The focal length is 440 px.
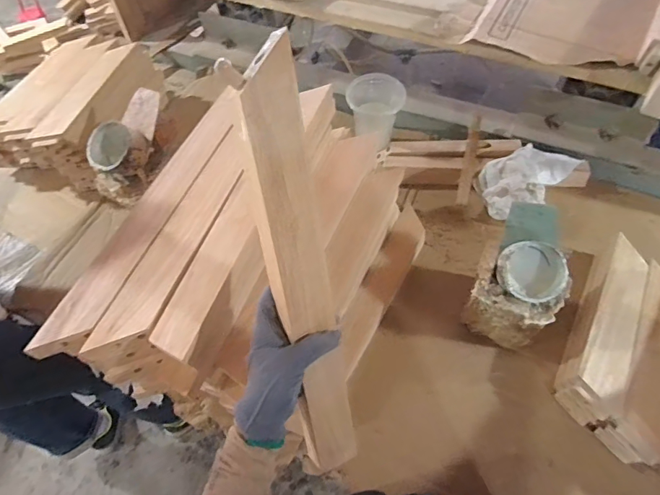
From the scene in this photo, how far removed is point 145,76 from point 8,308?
1.846 feet

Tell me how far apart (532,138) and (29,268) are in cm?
106.7

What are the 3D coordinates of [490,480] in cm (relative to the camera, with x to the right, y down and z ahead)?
(23.9, 34.8, 65.1)

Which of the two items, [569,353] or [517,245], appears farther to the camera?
[569,353]

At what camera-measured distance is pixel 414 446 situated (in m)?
0.688

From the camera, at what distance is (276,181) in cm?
38.4

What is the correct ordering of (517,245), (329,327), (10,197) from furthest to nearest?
(10,197) → (517,245) → (329,327)

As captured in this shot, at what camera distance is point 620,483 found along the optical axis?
25.45 inches

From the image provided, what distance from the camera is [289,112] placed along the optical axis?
0.379 m

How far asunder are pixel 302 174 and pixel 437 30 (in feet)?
1.633

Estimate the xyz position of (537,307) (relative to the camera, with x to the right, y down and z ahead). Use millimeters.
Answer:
(310, 90, 653)

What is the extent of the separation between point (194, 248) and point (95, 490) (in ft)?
3.975

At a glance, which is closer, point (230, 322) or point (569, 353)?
point (230, 322)

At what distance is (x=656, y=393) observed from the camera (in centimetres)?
62.0

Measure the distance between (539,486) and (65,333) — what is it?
2.194ft

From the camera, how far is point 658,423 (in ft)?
1.975

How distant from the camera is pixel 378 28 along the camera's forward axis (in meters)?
0.822

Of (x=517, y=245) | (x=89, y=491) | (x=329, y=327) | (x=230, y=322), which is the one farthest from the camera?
(x=89, y=491)

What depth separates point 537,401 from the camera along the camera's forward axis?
69.5cm

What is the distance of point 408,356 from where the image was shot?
72.8 cm

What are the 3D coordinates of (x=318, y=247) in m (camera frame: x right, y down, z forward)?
(-0.011, 0.000, 0.422)

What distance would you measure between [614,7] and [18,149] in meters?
1.161

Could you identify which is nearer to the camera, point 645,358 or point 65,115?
point 645,358
